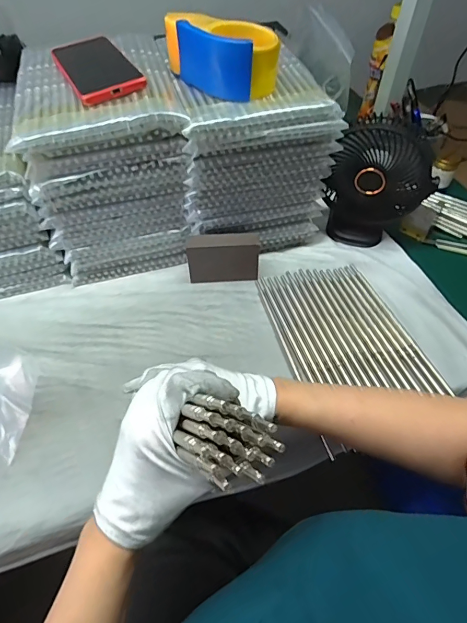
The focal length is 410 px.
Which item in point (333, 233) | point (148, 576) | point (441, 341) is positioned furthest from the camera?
point (333, 233)

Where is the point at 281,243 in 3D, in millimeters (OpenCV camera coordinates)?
(74, -105, 626)

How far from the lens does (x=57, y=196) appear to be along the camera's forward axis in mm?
478

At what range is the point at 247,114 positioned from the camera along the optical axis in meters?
0.449

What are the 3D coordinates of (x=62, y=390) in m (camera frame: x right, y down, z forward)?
(-0.195, 0.090, 0.466)

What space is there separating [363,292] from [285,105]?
0.264 m

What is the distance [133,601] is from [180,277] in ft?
1.278

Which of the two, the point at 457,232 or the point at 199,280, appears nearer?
the point at 199,280

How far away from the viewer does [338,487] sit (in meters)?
0.713

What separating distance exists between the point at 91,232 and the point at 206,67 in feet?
0.795

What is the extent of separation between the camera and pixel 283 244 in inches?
24.89

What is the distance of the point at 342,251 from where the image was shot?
24.09 inches

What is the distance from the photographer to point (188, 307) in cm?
55.5

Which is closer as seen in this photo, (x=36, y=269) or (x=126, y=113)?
(x=126, y=113)

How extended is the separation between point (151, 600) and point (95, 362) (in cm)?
25.6

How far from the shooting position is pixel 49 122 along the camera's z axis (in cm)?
43.2

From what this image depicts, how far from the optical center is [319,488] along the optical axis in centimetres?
71.9

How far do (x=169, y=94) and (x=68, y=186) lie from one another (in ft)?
0.517

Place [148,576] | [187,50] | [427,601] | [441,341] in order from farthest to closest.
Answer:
1. [441,341]
2. [187,50]
3. [148,576]
4. [427,601]

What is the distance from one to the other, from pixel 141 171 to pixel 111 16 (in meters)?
0.730

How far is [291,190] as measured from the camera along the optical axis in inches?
21.55

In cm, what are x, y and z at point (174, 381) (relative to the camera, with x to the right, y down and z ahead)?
(-3.9, 4.6, 26.7)

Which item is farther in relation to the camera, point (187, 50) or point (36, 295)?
point (36, 295)
